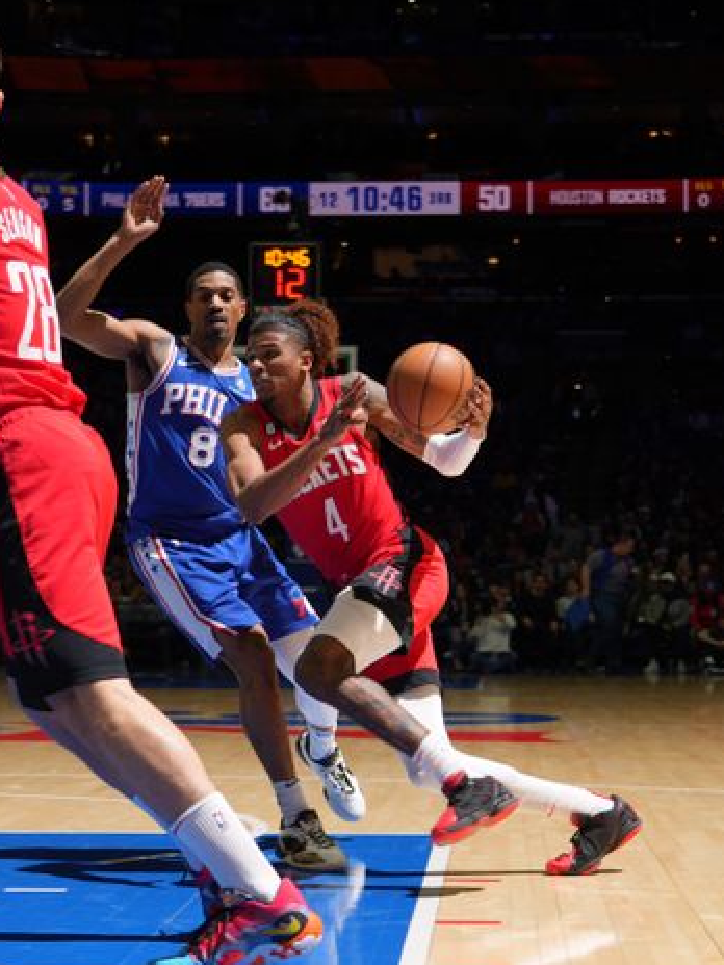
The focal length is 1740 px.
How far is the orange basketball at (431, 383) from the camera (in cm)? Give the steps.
Opposite edges: (429, 341), (428, 436)
Real size ~ 29.3 cm
Size in the image = sqrt((429 - 428)**2 + (436 - 341)**2) = 95 px
Distance from the camera = focal length * real size / size in the image = 1740 * 29.3 / 95 = 536.7 cm
